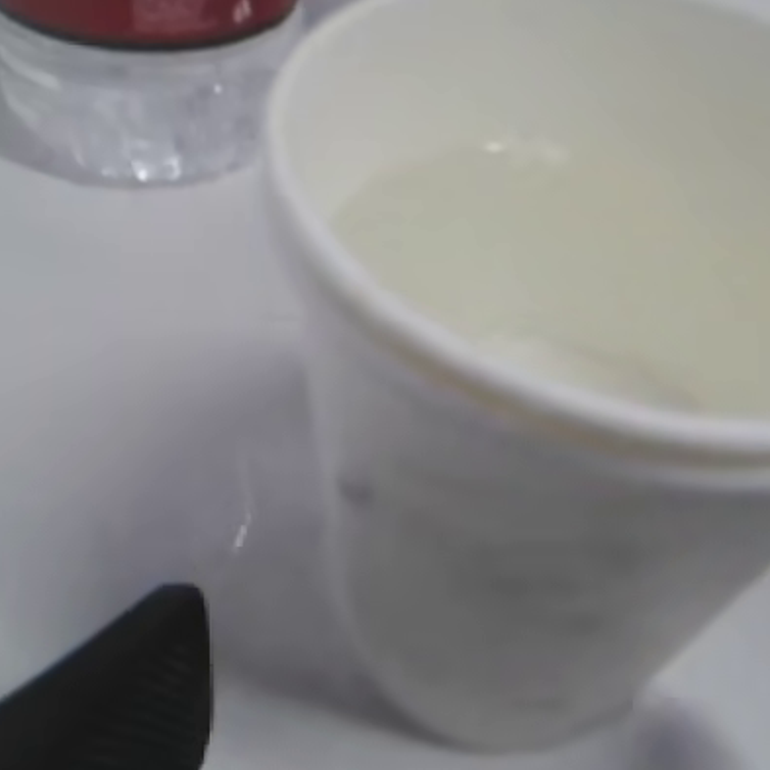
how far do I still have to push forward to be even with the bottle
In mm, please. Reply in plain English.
The remaining forward travel before the fingers are even with the bottle is 103 millimeters.
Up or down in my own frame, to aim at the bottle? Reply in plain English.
In image space, the end effector points at the bottle after moving up.
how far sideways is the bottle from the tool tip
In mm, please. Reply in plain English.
The left/right gap between the gripper fingers and the bottle measures 76 millimeters to the left.
